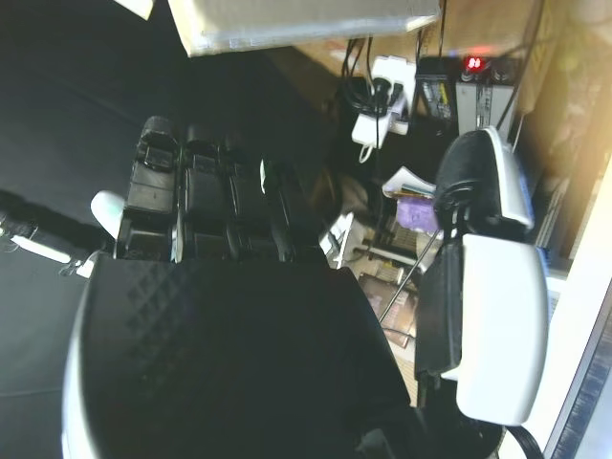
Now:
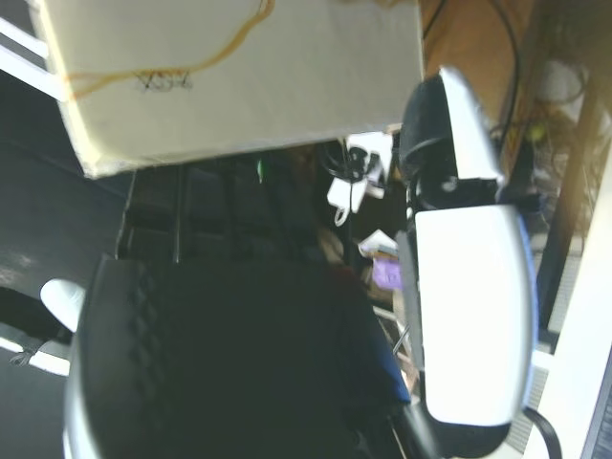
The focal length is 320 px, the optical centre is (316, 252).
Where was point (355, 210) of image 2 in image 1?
[379, 146]
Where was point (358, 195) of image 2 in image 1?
[382, 130]
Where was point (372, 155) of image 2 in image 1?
[396, 85]
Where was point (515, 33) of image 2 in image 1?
out of view
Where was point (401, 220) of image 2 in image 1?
[424, 155]
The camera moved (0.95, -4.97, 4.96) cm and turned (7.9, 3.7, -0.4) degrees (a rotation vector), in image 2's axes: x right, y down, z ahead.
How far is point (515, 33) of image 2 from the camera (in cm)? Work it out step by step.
Same point in image 1: out of view, so can't triangulate
Estimated depth ≈ 54.6 cm
